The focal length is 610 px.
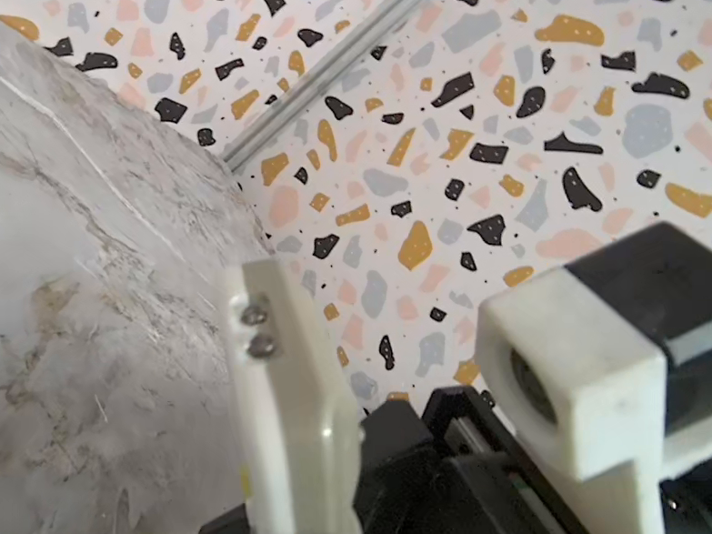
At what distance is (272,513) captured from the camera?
10.5 cm

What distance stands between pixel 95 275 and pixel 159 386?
3.54 inches

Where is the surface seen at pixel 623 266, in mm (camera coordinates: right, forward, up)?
(55, 155, 0)

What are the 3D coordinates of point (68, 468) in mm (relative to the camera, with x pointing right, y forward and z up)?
(-149, 295, -100)

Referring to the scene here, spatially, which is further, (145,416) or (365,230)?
(365,230)

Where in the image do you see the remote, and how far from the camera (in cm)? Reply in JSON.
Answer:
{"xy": [298, 491], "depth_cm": 10.2}

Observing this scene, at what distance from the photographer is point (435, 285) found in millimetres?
874

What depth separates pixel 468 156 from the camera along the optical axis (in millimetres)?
890

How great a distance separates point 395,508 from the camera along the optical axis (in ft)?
0.71

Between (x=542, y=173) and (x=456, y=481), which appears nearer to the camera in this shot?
(x=456, y=481)

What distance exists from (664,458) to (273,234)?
0.82 m

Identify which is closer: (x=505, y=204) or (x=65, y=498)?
(x=65, y=498)

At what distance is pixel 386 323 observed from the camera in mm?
883

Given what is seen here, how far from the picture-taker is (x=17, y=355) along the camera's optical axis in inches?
12.03

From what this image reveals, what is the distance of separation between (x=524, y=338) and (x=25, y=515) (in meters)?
0.23

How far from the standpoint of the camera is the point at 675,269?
15.2 centimetres

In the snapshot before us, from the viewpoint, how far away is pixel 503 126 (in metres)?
0.88

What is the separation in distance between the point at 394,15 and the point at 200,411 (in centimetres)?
66.6
